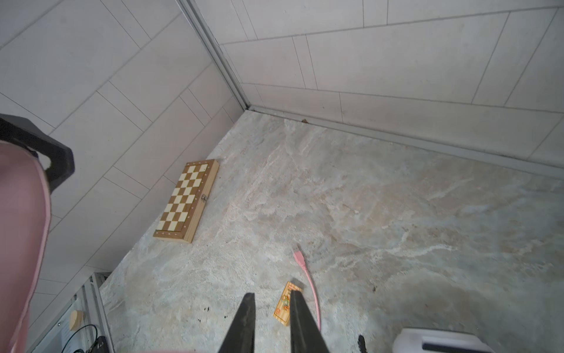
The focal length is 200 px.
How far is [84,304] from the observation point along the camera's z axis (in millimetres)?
570

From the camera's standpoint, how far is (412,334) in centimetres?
21.8

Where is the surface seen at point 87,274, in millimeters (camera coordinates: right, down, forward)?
(-569, 242, 610)

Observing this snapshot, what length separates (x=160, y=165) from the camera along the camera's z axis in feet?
2.13

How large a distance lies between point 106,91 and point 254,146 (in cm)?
39.5

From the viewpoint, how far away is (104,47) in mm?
475

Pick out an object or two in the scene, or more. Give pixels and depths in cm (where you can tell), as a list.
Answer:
- folded chessboard (186, 201): 56.2 cm
- small printed wooden block (286, 305)

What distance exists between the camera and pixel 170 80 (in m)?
0.59

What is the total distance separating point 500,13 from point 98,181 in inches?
32.79

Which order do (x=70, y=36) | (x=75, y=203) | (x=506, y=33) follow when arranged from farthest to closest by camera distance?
(x=75, y=203) → (x=70, y=36) → (x=506, y=33)

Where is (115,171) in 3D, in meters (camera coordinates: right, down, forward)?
(-0.448, -0.052, 0.571)

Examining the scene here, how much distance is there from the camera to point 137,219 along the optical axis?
655 mm

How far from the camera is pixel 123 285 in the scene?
0.55 metres

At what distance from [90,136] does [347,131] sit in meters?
0.66

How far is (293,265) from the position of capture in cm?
38.4

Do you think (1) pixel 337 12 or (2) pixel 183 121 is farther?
(2) pixel 183 121

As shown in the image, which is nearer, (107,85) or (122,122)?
(107,85)

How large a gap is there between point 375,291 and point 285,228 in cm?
19.1
